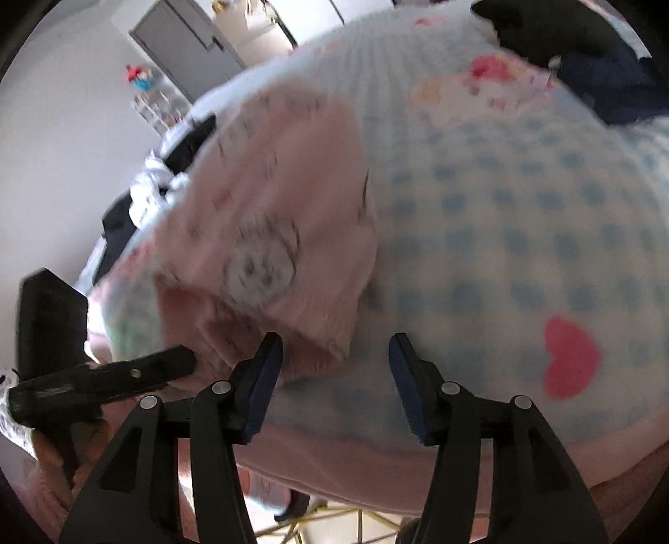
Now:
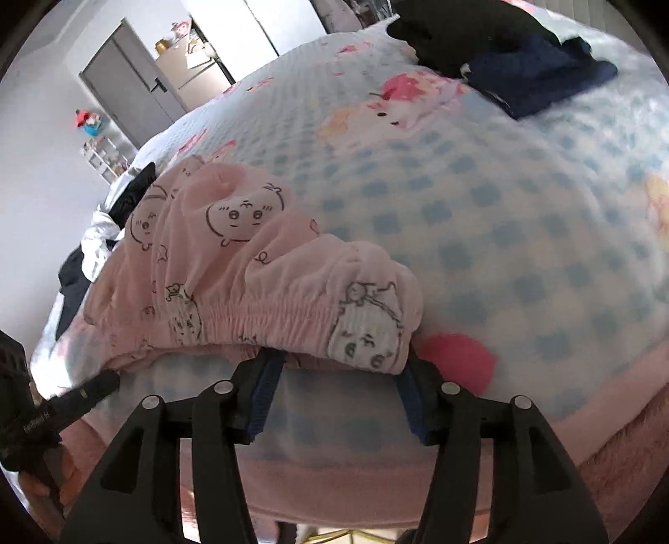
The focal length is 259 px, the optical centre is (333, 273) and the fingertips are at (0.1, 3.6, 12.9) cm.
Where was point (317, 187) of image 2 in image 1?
[420, 152]
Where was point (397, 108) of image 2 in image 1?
[490, 88]
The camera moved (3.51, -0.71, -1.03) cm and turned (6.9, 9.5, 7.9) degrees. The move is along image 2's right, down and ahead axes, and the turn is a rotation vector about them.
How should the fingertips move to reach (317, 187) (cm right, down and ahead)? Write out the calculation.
Same point in image 1: (420, 152)
Lens distortion: too large to triangulate
Estimated depth ≈ 19.5 cm
Right of the camera ≈ -1.3 cm
Down from the camera ≈ -6.8 cm
From the fingertips = (right, down, depth) − fingertips = (-1.3, -6.8, 19.5) − (0.1, 3.6, 12.9) = (-1.4, -10.4, 6.6) cm
Between the fingers? no
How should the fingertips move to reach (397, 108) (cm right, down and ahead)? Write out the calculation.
Same point in image 1: (490, 88)
Lens distortion: too large to triangulate
Estimated depth ≈ 23.5 cm
Right of the camera ≈ 6.9 cm
Down from the camera ≈ -18.1 cm
From the fingertips = (right, down, depth) − fingertips = (6.9, -18.1, 23.5) − (0.1, 3.6, 12.9) = (6.8, -21.7, 10.6) cm
Between the fingers? no
